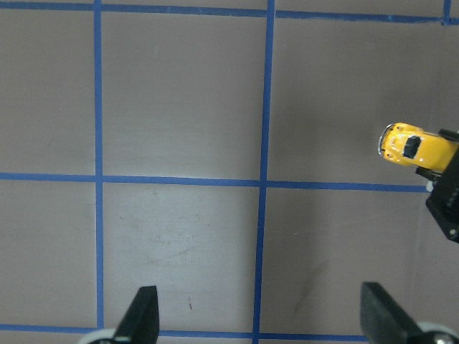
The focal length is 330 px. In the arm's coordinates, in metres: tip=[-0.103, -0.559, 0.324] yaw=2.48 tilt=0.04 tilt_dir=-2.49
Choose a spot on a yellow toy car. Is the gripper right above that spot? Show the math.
Yellow toy car: at (405, 145)
Where the gripper would land: (239, 196)
Gap right in the picture ≈ 0.184 m
Gap up in the picture ≈ 0.070 m
Picture right, in the arm's axes = (cos(yaw), sin(yaw)) = (cos(2.48), sin(2.48)) = (-0.789, 0.614)
Picture up, in the arm's axes = (-sin(yaw), cos(yaw)) = (-0.614, -0.789)
Move = gap right × picture right + gap up × picture up = 0.184 × (-0.789, 0.614) + 0.070 × (-0.614, -0.789) = (-0.188, 0.058) m
Target = tip + move = (-0.103, -0.559) + (-0.188, 0.058) = (-0.291, -0.501) m
Length of the move = √((-0.188)² + 0.058²) = 0.197 m
Lined up (within 0.02 m)? 0.197 ≥ 0.02, so no
